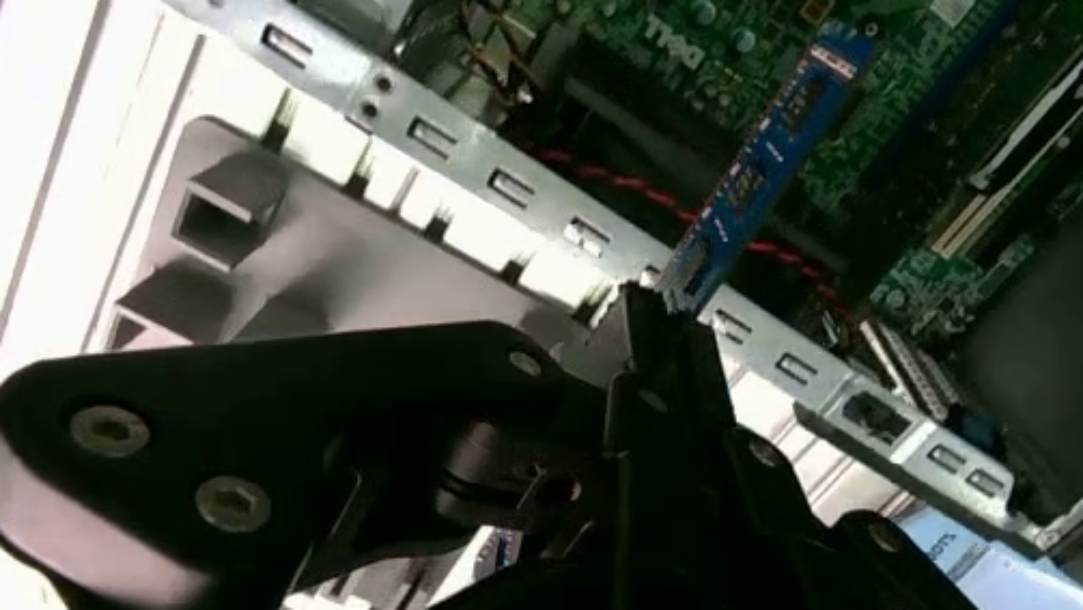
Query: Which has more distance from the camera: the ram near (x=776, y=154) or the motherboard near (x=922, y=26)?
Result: The motherboard.
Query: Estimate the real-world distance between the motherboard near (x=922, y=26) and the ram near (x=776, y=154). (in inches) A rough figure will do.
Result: About 9 inches.
